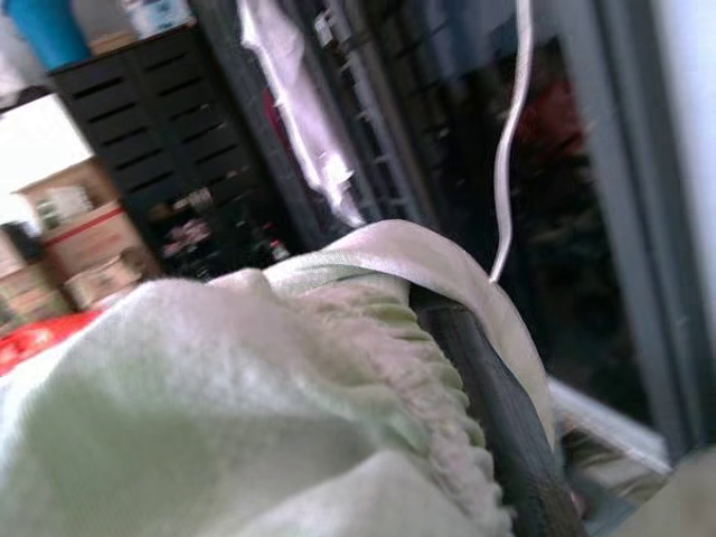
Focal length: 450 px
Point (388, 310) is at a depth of 0.08 metres.
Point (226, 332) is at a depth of 0.07 metres.
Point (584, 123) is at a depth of 0.54 metres.
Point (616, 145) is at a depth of 0.51 metres.
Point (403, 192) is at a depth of 1.13 metres.
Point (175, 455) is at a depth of 0.07 metres.
